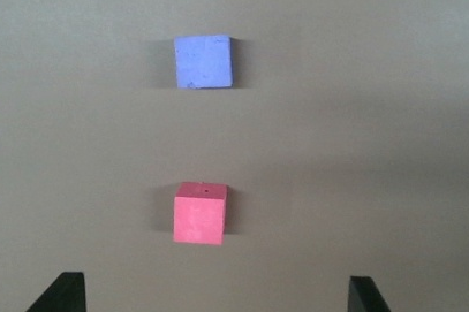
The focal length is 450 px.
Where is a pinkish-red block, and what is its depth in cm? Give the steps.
Pixel: (199, 205)
Opposite edges: (197, 243), (201, 183)
Size in the image = √((201 - 197)² + (243 - 183)²) = 60 px
Physical size ≈ 7.6 cm
Distance from the camera = focal length × physical size / size in the image = 450 × 7.6 / 60 = 57.0 cm
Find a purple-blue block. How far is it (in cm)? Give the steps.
Pixel: (202, 55)
Opposite edges: (176, 63), (230, 60)
Size in the image = √((230 - 176)² + (63 - 60)²) = 54 px
Physical size ≈ 6.1 cm
Distance from the camera = focal length × physical size / size in the image = 450 × 6.1 / 54 = 50.8 cm
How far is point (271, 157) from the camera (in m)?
0.586
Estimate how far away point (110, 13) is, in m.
0.555
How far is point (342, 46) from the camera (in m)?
0.560
